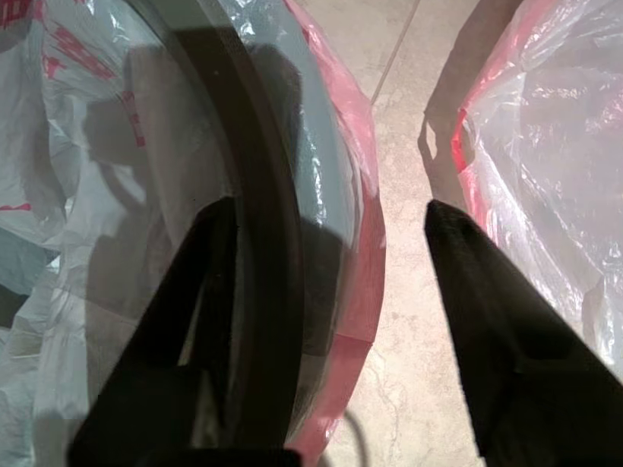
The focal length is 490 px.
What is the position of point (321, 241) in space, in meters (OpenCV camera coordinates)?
(0.002, 0.001, 0.100)

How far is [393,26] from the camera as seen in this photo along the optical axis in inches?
16.42

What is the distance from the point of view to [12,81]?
0.501 feet

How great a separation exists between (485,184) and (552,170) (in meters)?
0.06

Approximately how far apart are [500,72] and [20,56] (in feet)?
1.01

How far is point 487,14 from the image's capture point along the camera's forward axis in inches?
17.27

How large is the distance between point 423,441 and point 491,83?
306 mm

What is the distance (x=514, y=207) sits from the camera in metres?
0.35

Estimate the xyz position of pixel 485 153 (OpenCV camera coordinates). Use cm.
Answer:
(12.5, -5.8, 35.6)

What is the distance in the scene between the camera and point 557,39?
345mm

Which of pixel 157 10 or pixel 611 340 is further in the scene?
pixel 611 340

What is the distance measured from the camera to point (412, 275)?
426 mm

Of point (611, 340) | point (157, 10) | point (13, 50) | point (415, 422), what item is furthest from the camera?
point (415, 422)

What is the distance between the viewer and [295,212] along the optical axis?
9.8 centimetres

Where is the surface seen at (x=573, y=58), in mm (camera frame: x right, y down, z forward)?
(188, -126, 353)

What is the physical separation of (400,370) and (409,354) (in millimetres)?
15

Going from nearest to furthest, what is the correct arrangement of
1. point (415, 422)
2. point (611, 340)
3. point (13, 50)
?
point (13, 50)
point (611, 340)
point (415, 422)

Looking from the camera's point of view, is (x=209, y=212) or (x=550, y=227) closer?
(x=209, y=212)

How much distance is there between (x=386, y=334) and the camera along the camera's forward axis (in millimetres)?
426

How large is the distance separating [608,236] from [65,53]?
39.3cm

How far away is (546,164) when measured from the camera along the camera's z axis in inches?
14.47

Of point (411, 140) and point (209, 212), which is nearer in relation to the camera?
point (209, 212)

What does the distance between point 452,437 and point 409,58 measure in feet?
1.11
